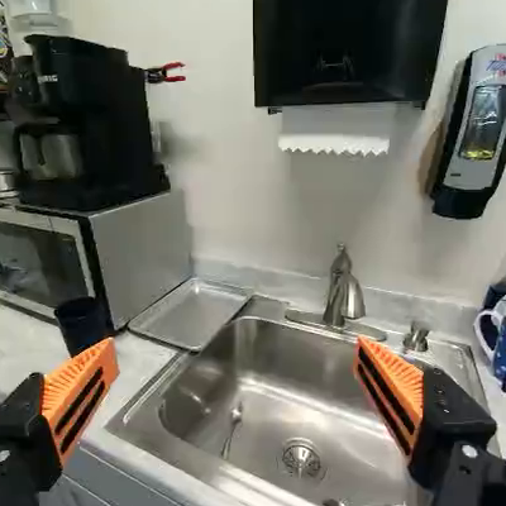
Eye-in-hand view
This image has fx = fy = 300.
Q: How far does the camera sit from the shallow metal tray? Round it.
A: 0.85m
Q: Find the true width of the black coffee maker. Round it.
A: 0.30m
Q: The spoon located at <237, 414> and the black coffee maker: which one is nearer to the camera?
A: The black coffee maker
